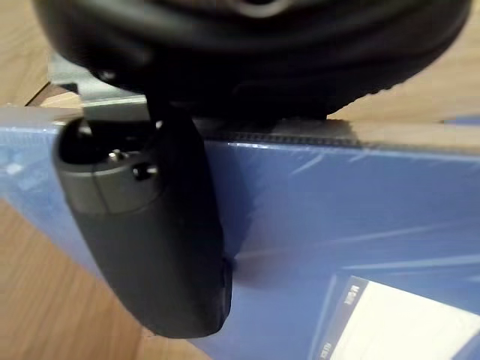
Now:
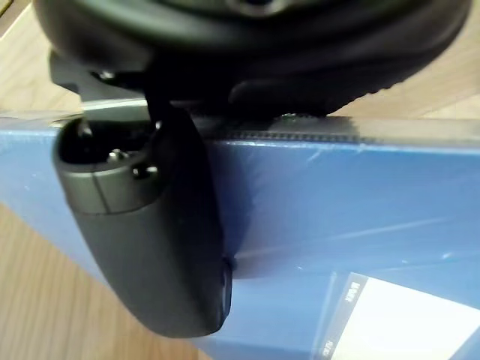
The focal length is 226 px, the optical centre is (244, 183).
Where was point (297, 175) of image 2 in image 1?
moved
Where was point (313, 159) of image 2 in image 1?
moved
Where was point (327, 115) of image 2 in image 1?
on the gripper
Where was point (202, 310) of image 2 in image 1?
on the gripper
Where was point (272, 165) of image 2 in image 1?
moved
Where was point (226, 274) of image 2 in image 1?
on the gripper
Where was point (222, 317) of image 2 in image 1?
on the gripper
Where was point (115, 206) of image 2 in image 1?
on the gripper
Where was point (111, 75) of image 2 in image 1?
on the gripper
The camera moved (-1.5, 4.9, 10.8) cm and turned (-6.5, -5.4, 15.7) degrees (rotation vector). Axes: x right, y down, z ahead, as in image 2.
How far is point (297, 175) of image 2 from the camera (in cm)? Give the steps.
In image 1: it moved, so can't triangulate
Depth by eye ≈ 6.7 cm
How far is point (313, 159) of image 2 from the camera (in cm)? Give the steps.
In image 1: it moved, so can't triangulate
Depth by eye ≈ 6.2 cm
